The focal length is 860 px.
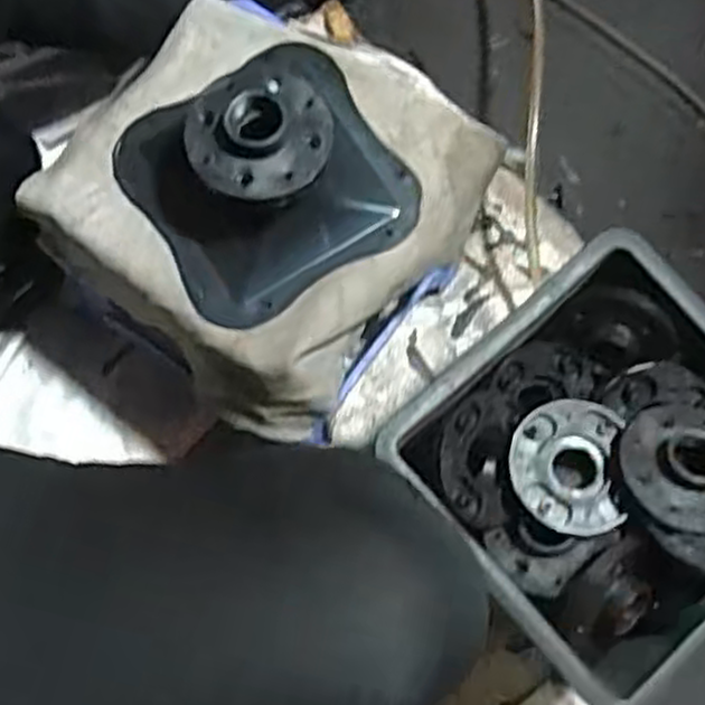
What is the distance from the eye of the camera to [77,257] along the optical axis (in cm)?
66.2

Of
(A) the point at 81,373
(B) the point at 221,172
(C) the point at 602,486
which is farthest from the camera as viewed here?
(A) the point at 81,373

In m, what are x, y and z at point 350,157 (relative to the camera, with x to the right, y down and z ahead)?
(-0.001, -0.143, 0.633)

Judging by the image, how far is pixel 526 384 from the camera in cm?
65.9

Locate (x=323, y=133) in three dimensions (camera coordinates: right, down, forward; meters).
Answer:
(-0.019, -0.144, 0.570)

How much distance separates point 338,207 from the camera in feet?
2.03

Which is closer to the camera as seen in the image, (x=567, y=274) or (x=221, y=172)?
(x=221, y=172)

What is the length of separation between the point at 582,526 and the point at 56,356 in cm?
54.6

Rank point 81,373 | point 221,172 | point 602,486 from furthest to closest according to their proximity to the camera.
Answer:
point 81,373 → point 602,486 → point 221,172

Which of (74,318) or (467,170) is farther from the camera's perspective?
(74,318)

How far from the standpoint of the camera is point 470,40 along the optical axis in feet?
3.15

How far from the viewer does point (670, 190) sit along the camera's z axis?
91.5 centimetres

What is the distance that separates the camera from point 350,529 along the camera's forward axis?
0.42 meters

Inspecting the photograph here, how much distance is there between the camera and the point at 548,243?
2.927 feet

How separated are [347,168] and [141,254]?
0.530 ft

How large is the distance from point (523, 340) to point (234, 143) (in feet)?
0.81

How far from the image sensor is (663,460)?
606 millimetres

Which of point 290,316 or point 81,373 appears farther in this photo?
point 81,373

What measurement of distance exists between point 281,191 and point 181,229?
0.10 metres

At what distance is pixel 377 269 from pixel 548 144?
0.43 meters

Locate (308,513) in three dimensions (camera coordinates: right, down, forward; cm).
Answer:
(-2.2, 8.0, 42.9)

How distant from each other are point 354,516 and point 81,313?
1.758 ft

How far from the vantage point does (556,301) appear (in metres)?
0.64
